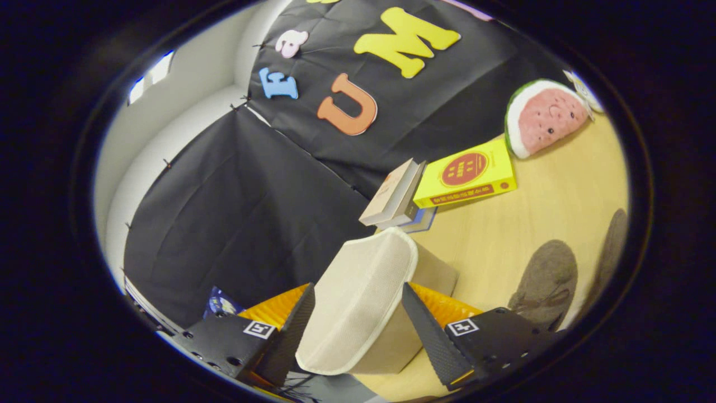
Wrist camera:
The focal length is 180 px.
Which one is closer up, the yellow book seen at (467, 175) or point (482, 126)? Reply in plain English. Comparing the yellow book seen at (467, 175) with point (482, 126), the nearer to the camera is the yellow book seen at (467, 175).
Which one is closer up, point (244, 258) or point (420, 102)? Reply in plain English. Comparing point (244, 258) with point (420, 102), the nearer to the camera is point (420, 102).
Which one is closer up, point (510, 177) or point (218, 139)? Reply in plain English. Comparing point (510, 177) with point (218, 139), the nearer to the camera is point (510, 177).
